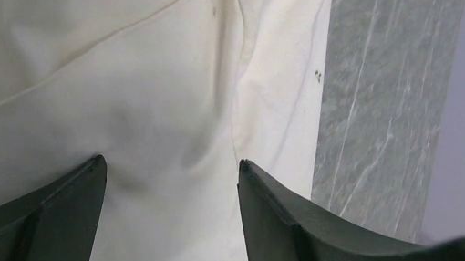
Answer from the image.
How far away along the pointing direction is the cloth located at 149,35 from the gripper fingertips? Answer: Approximately 4.1 cm.
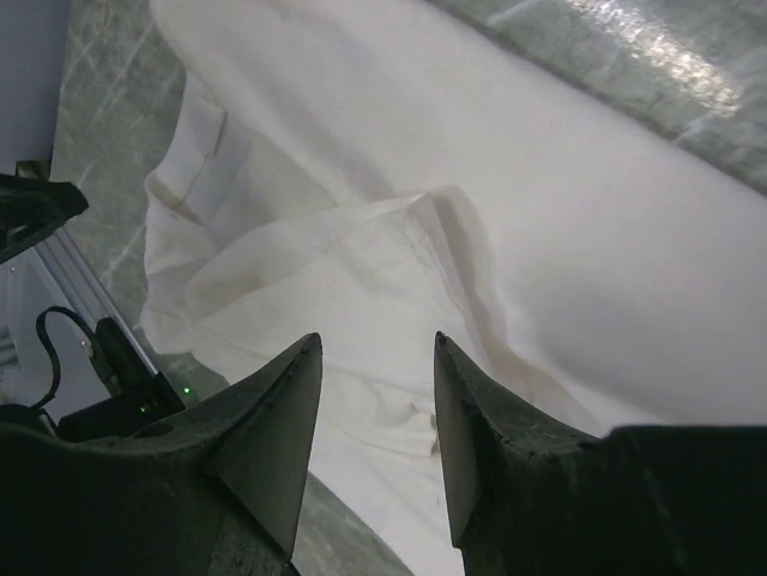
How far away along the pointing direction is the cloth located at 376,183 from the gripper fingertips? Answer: Approximately 10.2 cm.
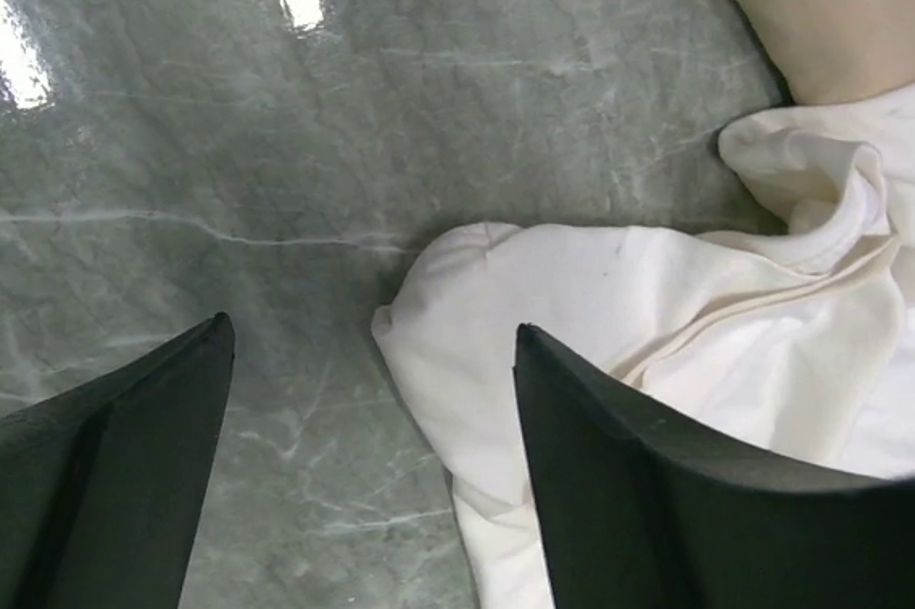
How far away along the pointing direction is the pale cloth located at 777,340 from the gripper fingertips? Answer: Approximately 8.9 cm.
